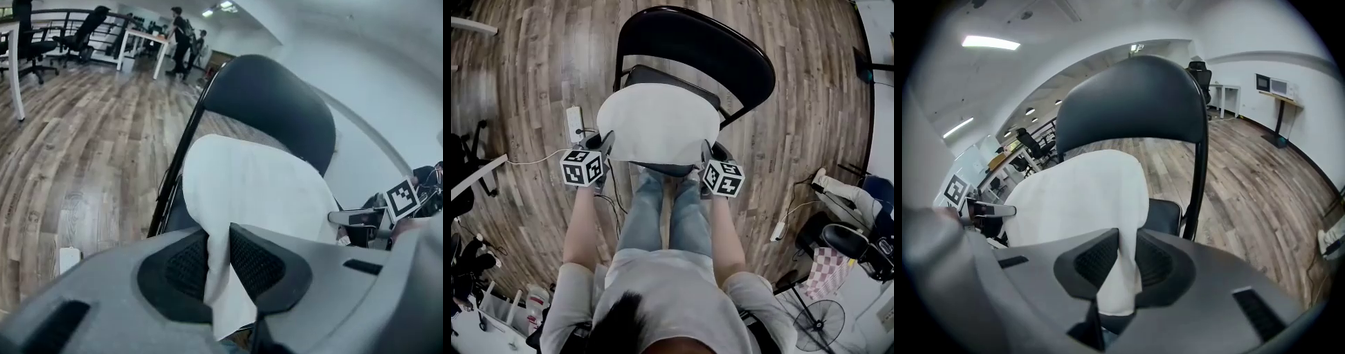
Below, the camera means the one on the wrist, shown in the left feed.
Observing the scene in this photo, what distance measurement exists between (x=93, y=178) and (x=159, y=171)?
0.351 m

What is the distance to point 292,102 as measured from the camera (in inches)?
9.64

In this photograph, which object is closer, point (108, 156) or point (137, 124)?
point (108, 156)

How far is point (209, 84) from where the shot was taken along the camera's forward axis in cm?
20.1

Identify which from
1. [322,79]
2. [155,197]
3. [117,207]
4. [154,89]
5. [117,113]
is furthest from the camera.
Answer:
[322,79]

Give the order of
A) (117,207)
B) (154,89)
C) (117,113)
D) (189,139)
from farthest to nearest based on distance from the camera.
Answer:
(154,89) → (117,113) → (117,207) → (189,139)

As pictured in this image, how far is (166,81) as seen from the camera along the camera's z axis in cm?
162.4

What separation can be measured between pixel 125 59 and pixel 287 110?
218.1 centimetres

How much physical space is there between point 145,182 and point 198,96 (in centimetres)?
179.3

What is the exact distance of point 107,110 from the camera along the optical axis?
2.384 ft

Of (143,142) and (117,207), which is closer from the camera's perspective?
(117,207)

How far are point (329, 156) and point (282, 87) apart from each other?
0.846ft

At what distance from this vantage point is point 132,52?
147.9cm

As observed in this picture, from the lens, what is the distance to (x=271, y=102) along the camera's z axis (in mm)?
237

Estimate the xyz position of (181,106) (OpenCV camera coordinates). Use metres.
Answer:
(-0.464, -0.804, 1.335)

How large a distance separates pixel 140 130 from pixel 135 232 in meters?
0.702

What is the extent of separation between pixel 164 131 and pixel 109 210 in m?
0.712

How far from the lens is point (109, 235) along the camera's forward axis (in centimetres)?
41.5

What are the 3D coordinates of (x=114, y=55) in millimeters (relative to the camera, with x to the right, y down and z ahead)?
(-1614, -1791, 1119)

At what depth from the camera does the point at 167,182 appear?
24.6 cm

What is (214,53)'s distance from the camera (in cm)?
320.8

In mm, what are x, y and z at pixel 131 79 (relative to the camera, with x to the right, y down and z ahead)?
(-1122, -1202, 1170)

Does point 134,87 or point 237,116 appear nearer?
point 237,116
